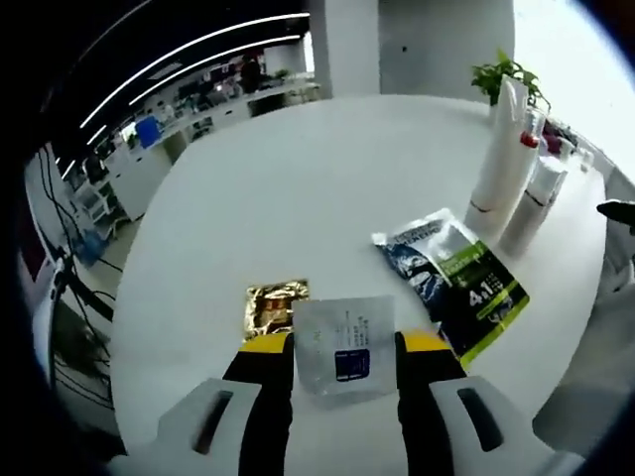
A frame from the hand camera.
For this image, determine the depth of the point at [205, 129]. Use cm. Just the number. 288.0
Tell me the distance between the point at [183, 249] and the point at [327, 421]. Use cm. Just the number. 28.6
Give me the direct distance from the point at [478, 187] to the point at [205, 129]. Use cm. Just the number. 426.8
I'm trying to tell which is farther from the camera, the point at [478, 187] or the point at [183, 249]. point at [183, 249]
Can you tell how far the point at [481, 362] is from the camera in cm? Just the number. 12.6
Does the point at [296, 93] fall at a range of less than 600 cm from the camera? yes
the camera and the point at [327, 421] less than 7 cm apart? no
